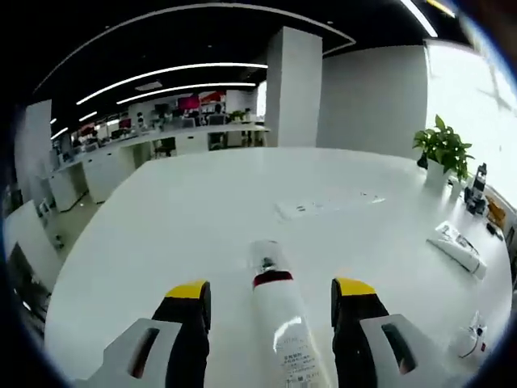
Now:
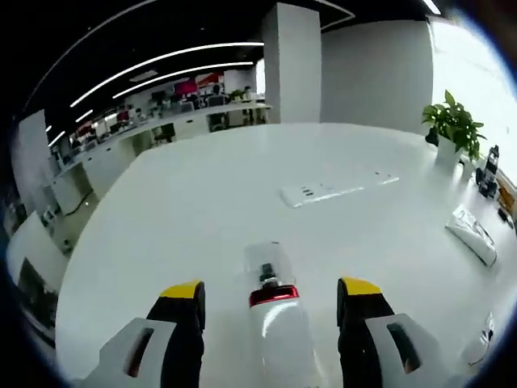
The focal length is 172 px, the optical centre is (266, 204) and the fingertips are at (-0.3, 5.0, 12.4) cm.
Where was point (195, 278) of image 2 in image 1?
[199, 278]
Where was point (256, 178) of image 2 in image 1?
[255, 194]
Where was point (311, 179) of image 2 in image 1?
[305, 197]
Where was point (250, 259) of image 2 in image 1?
[253, 255]
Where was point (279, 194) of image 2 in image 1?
[275, 209]
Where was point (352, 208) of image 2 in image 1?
[342, 223]
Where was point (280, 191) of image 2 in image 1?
[276, 206]
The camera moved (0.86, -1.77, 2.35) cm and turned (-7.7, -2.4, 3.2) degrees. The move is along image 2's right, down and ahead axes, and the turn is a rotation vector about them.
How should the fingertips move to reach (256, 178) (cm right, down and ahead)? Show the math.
In image 1: (255, 194)
Lens distortion: small
Corrected for the turn = (255, 194) rotated by (7.7, 2.4, -3.2) degrees = (261, 171)
Parallax in y = 171 - 178 = -7 px, too small to triangulate
Depth by eye ≈ 32.2 cm
Right of the camera = (x - centre x) · depth / focal length = (256 - 266) · 32.2 / 172 = -1.9 cm
Down from the camera = (y - centre y) · depth / focal length = (178 - 204) · 32.2 / 172 = -4.9 cm
From the fingertips = (right, down, depth) - fingertips = (-1.9, -4.9, 32.2) - (-0.3, 5.0, 12.4) = (-1.6, -9.9, 19.8) cm
Between the fingers? no
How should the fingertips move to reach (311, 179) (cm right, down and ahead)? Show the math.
In image 1: (305, 197)
Lens distortion: small
Corrected for the turn = (305, 197) rotated by (7.7, 2.4, -3.2) degrees = (312, 171)
Parallax in y = 171 - 179 = -8 px, too small to triangulate
Depth by eye ≈ 31.2 cm
Right of the camera ≈ 8.4 cm
Down from the camera ≈ -4.6 cm
From the fingertips = (right, down, depth) - fingertips = (8.4, -4.6, 31.2) - (-0.3, 5.0, 12.4) = (8.7, -9.6, 18.8) cm
Between the fingers? no
